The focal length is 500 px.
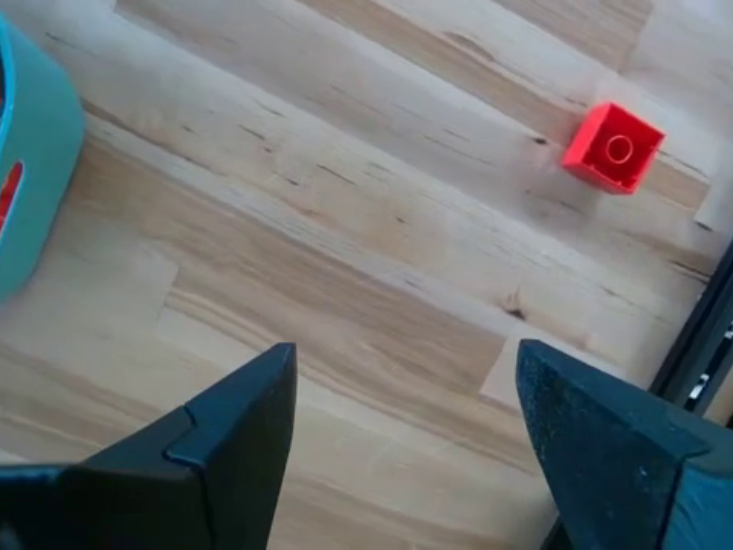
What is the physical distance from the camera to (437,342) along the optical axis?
0.27 metres

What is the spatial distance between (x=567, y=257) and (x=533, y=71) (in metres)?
0.10

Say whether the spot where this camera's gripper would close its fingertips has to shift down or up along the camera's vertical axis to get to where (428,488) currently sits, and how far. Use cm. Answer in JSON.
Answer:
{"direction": "down", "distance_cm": 10.1}

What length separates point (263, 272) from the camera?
253mm

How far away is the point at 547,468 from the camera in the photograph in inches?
3.60

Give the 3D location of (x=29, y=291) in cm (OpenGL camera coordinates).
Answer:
(-16.8, -0.8, -24.4)

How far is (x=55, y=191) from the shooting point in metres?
0.22

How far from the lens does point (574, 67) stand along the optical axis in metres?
0.25

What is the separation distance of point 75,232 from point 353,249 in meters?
0.14

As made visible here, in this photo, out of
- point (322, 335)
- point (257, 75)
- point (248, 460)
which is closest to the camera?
point (248, 460)

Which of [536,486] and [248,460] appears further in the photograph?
[536,486]

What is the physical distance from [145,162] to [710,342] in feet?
1.00

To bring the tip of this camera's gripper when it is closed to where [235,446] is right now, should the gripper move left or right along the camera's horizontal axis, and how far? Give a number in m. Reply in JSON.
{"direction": "left", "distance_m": 0.028}

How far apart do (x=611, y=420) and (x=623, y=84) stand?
0.793ft

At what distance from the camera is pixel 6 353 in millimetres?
247

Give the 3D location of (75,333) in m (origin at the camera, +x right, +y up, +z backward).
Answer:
(-0.148, -0.030, -0.249)

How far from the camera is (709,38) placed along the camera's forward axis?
0.838 feet

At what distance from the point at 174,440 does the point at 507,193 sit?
22.8cm

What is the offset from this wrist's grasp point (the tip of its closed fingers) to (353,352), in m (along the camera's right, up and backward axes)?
(-0.017, -0.022, -0.154)

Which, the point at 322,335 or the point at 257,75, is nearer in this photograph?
the point at 257,75

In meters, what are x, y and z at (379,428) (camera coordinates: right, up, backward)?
(0.007, -0.084, -0.271)

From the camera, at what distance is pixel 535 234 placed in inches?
10.38

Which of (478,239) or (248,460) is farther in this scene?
(478,239)

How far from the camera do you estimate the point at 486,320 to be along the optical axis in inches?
10.53

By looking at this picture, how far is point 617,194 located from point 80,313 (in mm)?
287

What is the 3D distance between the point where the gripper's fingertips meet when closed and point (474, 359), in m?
0.17

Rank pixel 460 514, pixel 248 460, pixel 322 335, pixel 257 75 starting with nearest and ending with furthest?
pixel 248 460, pixel 257 75, pixel 322 335, pixel 460 514
